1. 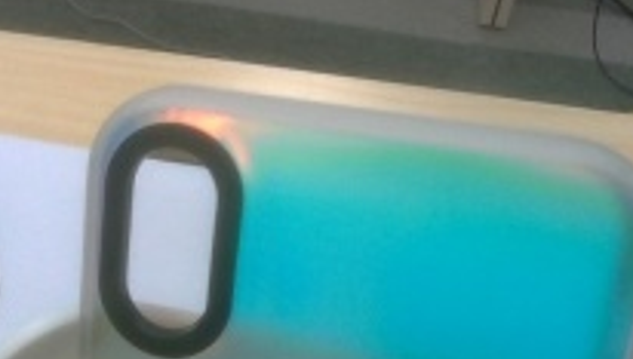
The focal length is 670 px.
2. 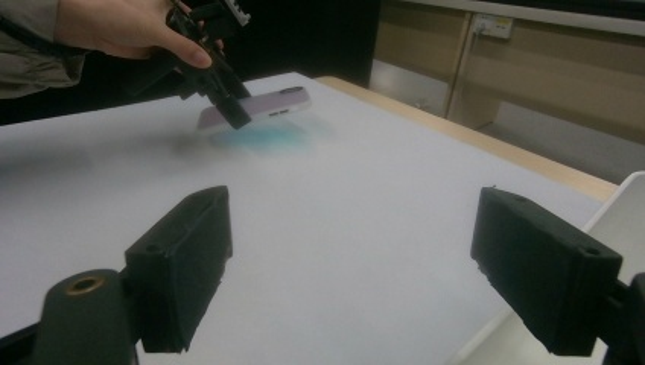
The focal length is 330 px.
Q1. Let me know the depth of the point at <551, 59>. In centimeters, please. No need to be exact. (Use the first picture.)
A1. Around 153 centimeters.

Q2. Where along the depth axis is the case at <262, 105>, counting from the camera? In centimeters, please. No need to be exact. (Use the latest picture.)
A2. Depth: 42 centimeters.

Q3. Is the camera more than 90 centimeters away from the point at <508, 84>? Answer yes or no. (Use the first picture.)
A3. Yes

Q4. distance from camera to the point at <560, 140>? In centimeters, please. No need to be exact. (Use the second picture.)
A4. Its depth is about 199 centimeters.

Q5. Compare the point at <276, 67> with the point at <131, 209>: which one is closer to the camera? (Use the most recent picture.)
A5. The point at <131, 209>.

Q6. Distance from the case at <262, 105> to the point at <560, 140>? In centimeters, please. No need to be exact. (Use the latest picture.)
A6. approx 219 centimeters

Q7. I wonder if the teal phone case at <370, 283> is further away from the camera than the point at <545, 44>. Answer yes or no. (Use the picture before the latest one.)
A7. No

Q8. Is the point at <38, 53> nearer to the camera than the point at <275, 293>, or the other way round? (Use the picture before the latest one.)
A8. That's the point at <275, 293>.

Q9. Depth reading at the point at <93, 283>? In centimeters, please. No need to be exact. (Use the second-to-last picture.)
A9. The point at <93, 283> sits about 7 centimeters away.

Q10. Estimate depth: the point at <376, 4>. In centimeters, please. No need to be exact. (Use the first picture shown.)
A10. The depth is 164 centimeters.

